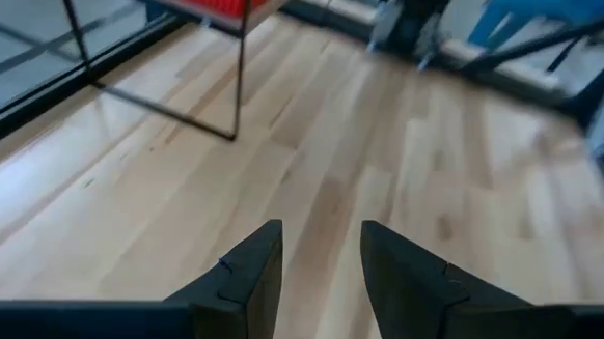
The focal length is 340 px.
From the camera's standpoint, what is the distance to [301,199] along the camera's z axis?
373 millimetres

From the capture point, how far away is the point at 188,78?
476 mm

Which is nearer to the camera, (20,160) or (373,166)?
(20,160)

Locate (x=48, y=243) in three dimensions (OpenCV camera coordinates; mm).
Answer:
(-217, 63, 279)

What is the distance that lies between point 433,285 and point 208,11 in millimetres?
308

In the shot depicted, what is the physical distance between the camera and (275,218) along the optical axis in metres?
0.35

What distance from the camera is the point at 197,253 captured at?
30.3 centimetres

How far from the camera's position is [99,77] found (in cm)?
43.3

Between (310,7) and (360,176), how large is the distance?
1.468 ft

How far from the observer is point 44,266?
0.27 metres

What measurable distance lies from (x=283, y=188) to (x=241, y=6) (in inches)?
7.31

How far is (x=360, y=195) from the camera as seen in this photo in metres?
0.40

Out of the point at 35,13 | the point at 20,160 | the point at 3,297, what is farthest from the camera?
the point at 35,13

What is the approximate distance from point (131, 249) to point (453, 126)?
1.592 ft

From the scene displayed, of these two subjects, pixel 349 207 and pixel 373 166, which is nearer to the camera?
pixel 349 207

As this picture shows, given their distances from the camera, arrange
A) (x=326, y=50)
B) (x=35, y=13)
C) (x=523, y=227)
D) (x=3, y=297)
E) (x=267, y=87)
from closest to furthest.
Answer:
1. (x=3, y=297)
2. (x=523, y=227)
3. (x=267, y=87)
4. (x=326, y=50)
5. (x=35, y=13)

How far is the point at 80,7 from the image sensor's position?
1826 millimetres

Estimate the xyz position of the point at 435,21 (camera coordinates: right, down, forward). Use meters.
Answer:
(0.251, -0.280, 0.641)

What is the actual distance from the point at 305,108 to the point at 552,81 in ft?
1.77

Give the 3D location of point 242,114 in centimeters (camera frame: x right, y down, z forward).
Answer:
(-8.0, -7.3, 44.8)

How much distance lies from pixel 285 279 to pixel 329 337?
0.06 metres

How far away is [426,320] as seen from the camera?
2.57 inches
